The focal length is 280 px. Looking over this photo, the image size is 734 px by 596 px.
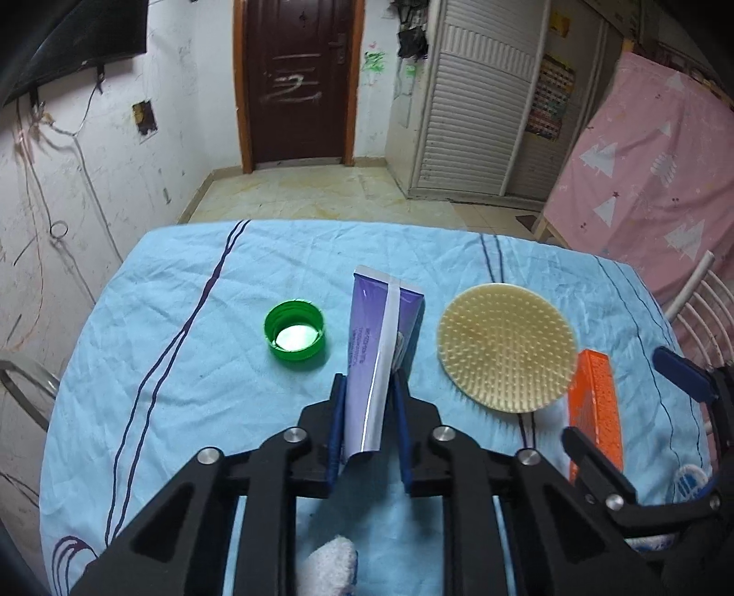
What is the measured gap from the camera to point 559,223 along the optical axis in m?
1.25

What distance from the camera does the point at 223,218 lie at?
1.53 meters

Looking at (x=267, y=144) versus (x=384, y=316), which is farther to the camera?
(x=267, y=144)

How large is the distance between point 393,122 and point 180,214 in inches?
63.48

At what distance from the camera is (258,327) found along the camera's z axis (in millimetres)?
153

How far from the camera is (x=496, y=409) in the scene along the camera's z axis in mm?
133

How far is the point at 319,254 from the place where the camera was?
0.642 feet

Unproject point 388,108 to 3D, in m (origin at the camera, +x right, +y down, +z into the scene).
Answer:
(0.158, -1.575, 1.753)

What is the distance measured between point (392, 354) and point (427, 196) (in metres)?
1.91

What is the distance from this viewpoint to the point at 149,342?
0.14 meters

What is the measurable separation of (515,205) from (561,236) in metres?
0.80

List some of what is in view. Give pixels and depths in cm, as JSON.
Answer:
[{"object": "green bottle cap", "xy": [295, 331], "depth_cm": 15.2}, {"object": "light blue striped cloth", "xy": [184, 390], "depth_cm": 12.2}, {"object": "round cream bristle brush", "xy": [505, 346], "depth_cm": 13.2}]

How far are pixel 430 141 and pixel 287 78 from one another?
1.17 meters

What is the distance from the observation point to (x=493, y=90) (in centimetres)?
119.0

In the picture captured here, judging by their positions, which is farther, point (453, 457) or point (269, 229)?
point (269, 229)

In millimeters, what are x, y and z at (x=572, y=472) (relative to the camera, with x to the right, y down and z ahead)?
(111, 87, 104)

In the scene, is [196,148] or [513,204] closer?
[196,148]

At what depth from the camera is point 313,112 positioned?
1722mm
